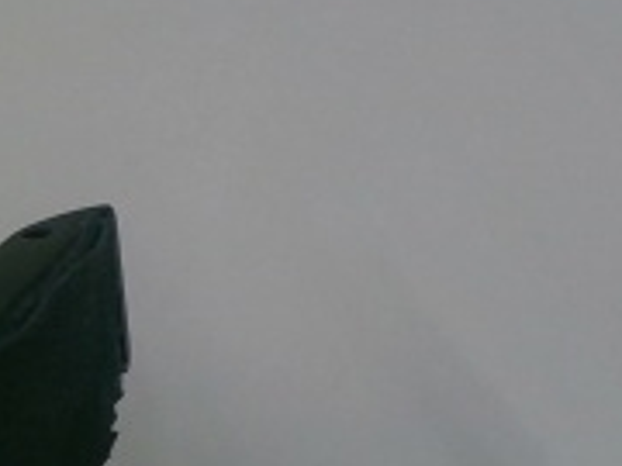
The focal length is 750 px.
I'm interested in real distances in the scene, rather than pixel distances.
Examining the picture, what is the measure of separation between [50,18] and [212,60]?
47 millimetres

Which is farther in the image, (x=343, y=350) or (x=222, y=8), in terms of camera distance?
(x=222, y=8)

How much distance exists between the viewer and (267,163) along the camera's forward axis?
21.1 cm

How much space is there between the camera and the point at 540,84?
291mm

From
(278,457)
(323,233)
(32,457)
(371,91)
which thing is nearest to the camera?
(32,457)

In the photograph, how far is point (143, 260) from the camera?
0.18 metres

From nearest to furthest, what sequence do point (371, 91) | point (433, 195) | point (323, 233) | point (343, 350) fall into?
point (343, 350), point (323, 233), point (433, 195), point (371, 91)

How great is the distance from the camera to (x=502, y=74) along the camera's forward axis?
0.29 m

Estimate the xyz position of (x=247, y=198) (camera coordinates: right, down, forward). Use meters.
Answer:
(-0.017, -0.009, 0.201)

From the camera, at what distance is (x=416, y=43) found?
276 mm

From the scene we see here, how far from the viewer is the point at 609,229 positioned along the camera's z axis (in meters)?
0.25

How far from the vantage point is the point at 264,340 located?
17.7 centimetres

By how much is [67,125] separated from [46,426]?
132 mm

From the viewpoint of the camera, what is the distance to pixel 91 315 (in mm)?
88

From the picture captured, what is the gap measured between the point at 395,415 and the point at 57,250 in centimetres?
11.2

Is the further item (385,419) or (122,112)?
(122,112)

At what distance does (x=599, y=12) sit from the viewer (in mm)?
352

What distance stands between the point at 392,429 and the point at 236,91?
0.359 ft

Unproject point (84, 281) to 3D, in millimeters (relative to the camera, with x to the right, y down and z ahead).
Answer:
(-25, 5, 86)

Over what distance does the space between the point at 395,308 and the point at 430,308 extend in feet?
0.04

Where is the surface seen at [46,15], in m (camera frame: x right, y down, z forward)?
(-0.075, -0.062, 0.217)

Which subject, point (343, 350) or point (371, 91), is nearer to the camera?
point (343, 350)

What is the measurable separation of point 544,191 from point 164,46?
13.2 cm
